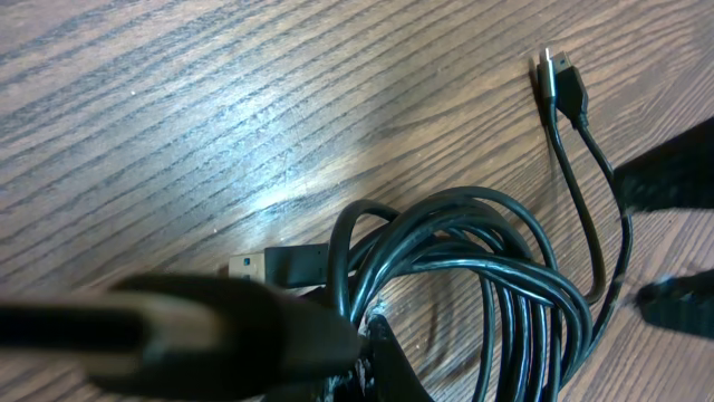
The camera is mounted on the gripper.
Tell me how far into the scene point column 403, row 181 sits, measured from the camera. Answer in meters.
It's roughly 0.176 m from the lens.
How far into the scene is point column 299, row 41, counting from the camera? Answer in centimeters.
It's roughly 16.0 cm from the lens.
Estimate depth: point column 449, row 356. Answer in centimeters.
17.9 cm or so.
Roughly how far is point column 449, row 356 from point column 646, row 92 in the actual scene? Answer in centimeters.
~24.7 cm
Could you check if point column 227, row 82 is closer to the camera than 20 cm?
yes
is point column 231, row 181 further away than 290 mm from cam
no
